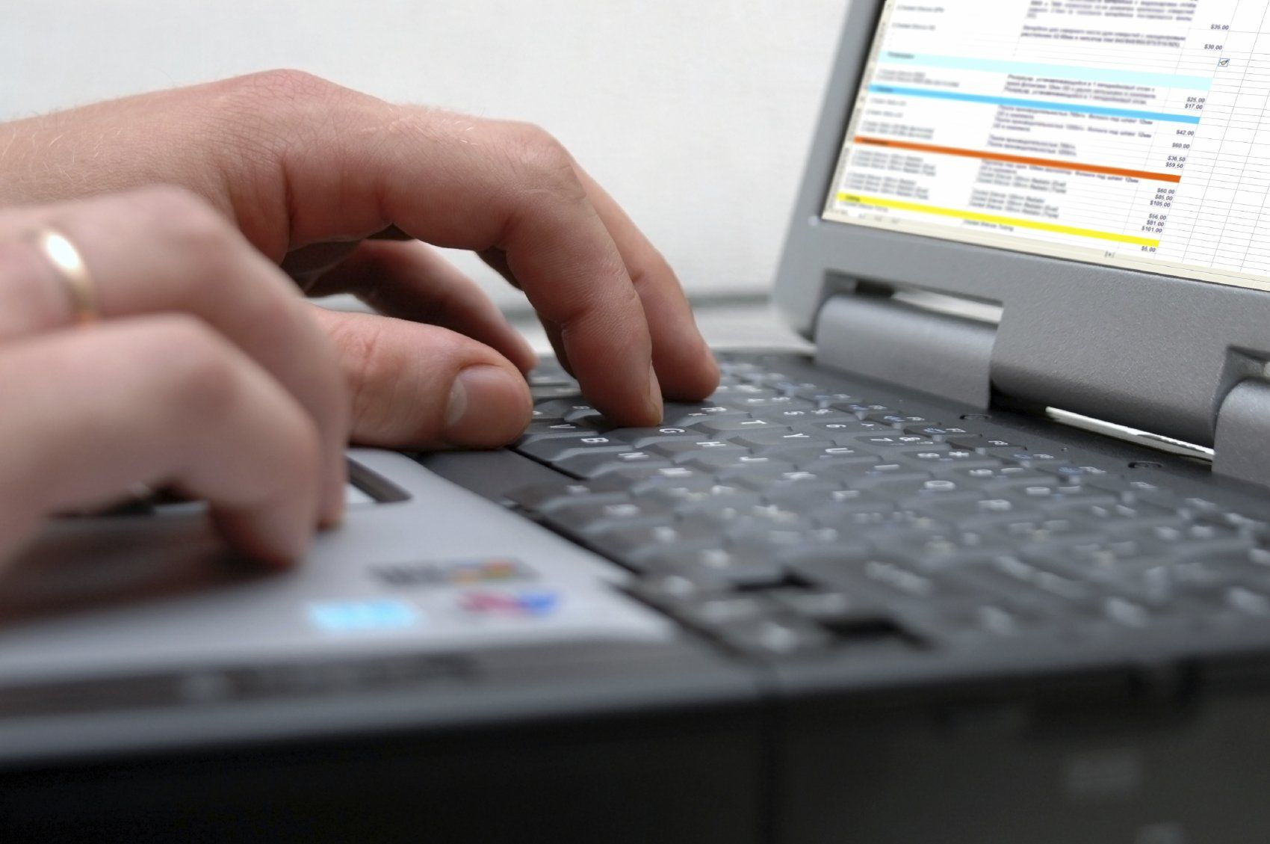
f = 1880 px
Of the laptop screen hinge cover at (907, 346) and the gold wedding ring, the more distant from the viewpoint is the laptop screen hinge cover.
